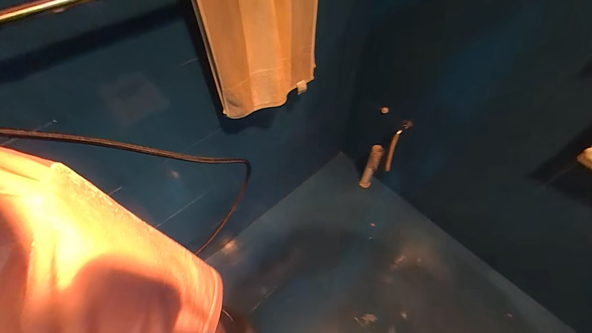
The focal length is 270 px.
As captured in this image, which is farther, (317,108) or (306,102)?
(317,108)

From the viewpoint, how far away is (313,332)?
1181mm

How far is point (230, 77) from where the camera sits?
0.66 metres

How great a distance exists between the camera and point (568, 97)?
3.584 ft

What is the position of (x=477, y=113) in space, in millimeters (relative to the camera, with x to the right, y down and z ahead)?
(893, -259, 1317)

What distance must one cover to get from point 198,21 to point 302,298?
1187 millimetres

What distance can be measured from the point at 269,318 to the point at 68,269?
1.27 meters

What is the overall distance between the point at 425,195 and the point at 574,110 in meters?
0.81

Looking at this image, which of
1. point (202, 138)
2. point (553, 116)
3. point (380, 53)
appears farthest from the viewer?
point (553, 116)

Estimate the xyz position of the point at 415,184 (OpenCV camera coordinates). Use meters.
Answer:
(0.778, 0.117, 1.741)

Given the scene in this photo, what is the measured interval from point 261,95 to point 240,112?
7.6cm

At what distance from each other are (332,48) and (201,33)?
565 millimetres

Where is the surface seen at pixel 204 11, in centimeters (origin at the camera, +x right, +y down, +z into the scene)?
(-18.8, -31.7, 55.0)

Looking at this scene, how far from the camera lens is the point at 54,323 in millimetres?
126

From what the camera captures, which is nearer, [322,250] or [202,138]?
[202,138]

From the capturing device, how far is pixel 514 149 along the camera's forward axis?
1.38m

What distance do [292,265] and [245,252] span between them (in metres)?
0.25

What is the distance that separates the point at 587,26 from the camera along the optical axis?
2.813 ft

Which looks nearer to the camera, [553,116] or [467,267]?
[553,116]

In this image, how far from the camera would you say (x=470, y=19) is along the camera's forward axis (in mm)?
853

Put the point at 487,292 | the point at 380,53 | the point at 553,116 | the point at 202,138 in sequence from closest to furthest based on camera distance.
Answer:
1. the point at 202,138
2. the point at 380,53
3. the point at 553,116
4. the point at 487,292

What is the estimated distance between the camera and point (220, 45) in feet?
2.00

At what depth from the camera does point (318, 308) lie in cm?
123.3
